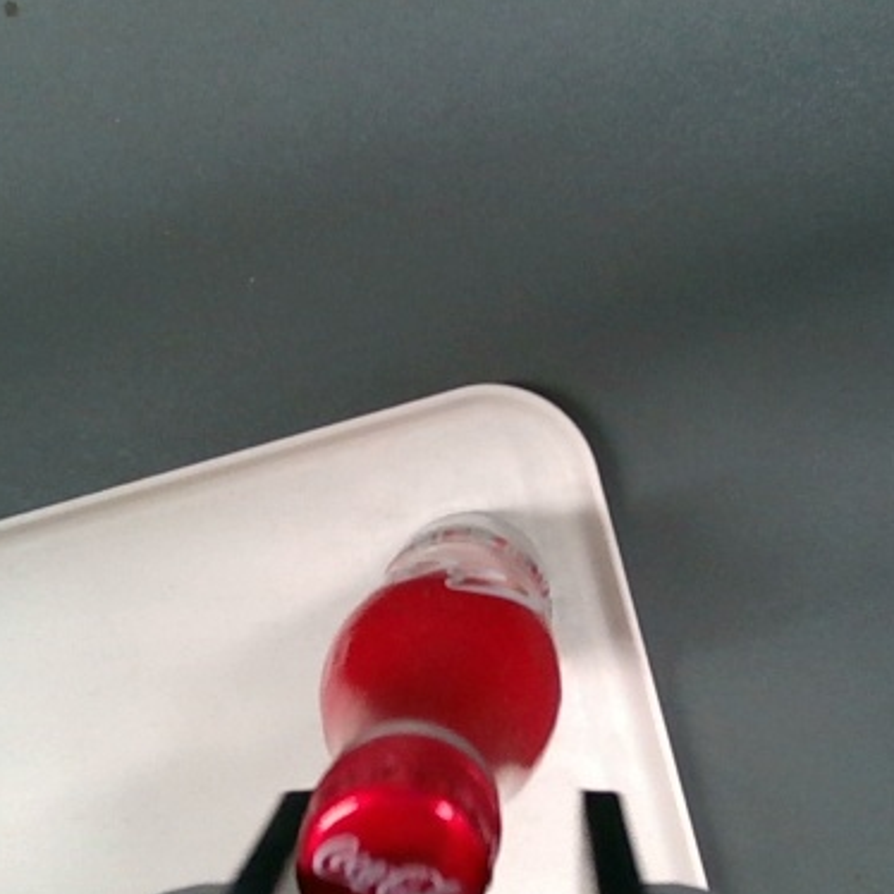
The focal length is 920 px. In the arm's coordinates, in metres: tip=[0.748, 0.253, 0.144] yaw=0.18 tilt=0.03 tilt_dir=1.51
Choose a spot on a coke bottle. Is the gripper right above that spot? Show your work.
Coke bottle: at (400, 871)
Spot straight below the gripper: (438, 841)
Gap right in the picture ≈ -0.003 m
Gap up in the picture ≈ 0.009 m (measured parallel to the ground, though from here the point appears below the landing spot)
Picture right, in the arm's axes = (cos(yaw), sin(yaw)) = (cos(0.18), sin(0.18)) = (0.984, 0.179)
Picture up, in the arm's axes = (-sin(yaw), cos(yaw)) = (-0.179, 0.984)
Move = gap right × picture right + gap up × picture up = -0.003 × (0.984, 0.179) + 0.009 × (-0.179, 0.984) = (-0.005, 0.008) m
New position = tip + move = (0.748, 0.253) + (-0.005, 0.008) = (0.743, 0.261) m
Length of the move = √((-0.005)² + 0.008²) = 0.009 m
Lined up (within 0.02 m)? 0.009 < 0.02, so yes
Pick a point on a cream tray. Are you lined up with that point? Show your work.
Cream tray: at (80, 668)
Spot straight below the gripper: (438, 841)
Gap right in the picture ≈ -0.128 m
Gap up in the picture ≈ -0.006 m (measured parallel to the ground, though from here the point appears above the landing spot)
Picture right, in the arm's axes = (cos(yaw), sin(yaw)) = (cos(0.18), sin(0.18)) = (0.984, 0.179)
Picture up, in the arm's axes = (-sin(yaw), cos(yaw)) = (-0.179, 0.984)
Move = gap right × picture right + gap up × picture up = -0.128 × (0.984, 0.179) + (-0.006) × (-0.179, 0.984) = (-0.125, -0.029) m
New position = tip + move = (0.748, 0.253) + (-0.125, -0.029) = (0.623, 0.224) m
Length of the move = √((-0.125)² + (-0.029)²) = 0.128 m
Lined up (within 0.02 m)? 0.128 ≥ 0.02, so no
